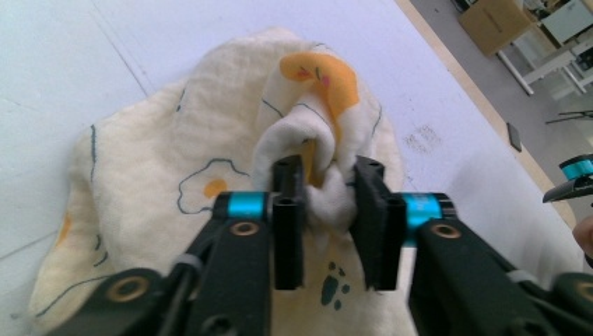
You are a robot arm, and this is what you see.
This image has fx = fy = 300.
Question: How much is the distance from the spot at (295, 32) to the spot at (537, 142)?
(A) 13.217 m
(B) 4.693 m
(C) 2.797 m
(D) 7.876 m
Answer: C

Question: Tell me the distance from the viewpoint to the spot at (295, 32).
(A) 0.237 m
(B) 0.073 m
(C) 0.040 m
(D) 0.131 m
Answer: A

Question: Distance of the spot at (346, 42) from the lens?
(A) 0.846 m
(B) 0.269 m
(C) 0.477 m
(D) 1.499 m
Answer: B

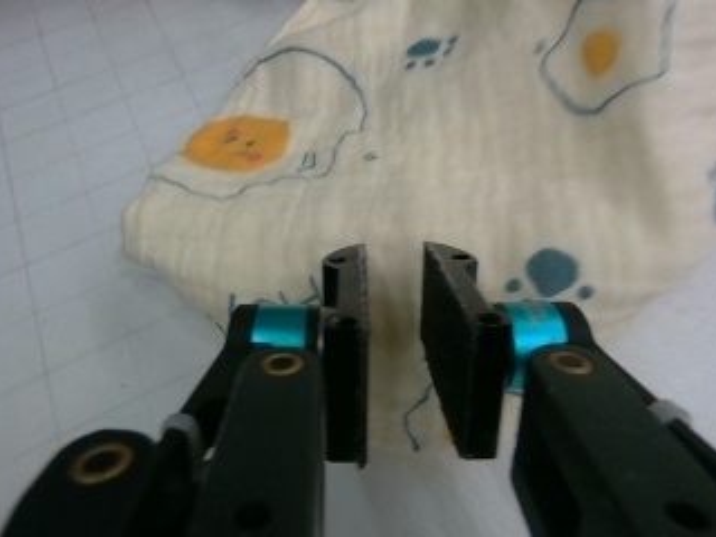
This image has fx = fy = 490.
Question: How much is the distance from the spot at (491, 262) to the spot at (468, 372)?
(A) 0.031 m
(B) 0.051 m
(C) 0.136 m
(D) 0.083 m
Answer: B

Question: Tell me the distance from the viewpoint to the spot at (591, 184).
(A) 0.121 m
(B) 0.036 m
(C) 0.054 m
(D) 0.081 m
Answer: A

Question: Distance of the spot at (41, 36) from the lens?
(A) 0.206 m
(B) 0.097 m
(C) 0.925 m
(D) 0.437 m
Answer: A

